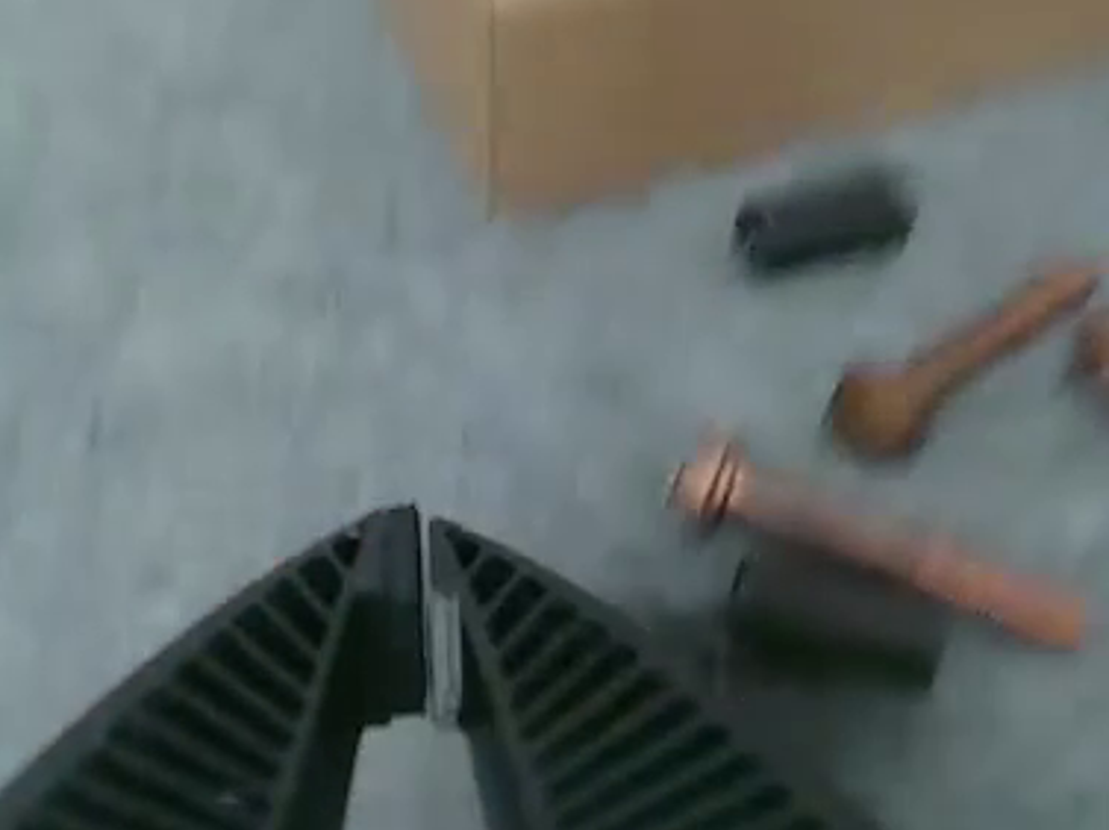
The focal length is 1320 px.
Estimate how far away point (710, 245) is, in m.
0.30
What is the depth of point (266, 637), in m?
0.11
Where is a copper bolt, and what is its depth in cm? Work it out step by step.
Location: (716, 490)
Endpoints: (684, 467), (1077, 641)
Apparent size = sqrt((1077 - 684)^2 + (641 - 467)^2) = 430 px
Actual size: about 7.3 cm
Distance = focal length * actual size / apparent size = 1320 * 7.3 / 430 = 22.4 cm
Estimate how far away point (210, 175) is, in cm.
31.2
